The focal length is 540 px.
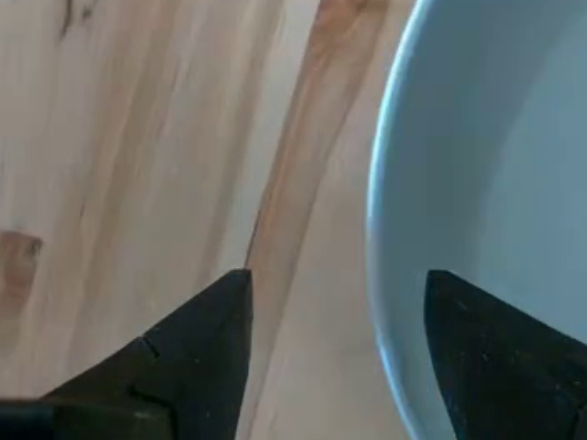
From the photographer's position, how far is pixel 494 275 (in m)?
0.14

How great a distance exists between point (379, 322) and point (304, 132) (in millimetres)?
47

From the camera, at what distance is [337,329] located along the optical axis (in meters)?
0.14

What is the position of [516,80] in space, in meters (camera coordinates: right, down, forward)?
(0.054, -0.034, 0.129)

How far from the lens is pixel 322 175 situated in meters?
0.13

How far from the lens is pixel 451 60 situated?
11.9 cm

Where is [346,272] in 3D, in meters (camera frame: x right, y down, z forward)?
(0.013, 0.013, 0.136)

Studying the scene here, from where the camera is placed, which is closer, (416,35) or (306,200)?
(416,35)

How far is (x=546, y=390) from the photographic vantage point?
0.07 m

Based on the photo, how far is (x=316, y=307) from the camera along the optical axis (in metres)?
0.14

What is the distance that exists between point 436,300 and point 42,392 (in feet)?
0.31

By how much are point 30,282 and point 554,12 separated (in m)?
0.14

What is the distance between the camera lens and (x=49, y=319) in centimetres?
12.6

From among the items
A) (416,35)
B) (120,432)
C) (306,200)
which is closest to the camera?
(120,432)

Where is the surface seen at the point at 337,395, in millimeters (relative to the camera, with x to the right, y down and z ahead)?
(12, 45, 141)

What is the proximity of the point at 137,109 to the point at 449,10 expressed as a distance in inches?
2.82

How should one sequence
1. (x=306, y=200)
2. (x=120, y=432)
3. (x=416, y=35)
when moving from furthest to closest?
(x=306, y=200), (x=416, y=35), (x=120, y=432)

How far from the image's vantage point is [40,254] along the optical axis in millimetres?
123

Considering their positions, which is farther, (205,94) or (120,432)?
(205,94)

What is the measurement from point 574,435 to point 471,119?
82 millimetres

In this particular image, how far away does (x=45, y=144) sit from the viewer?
4.70 inches

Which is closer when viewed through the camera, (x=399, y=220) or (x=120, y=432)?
(x=120, y=432)
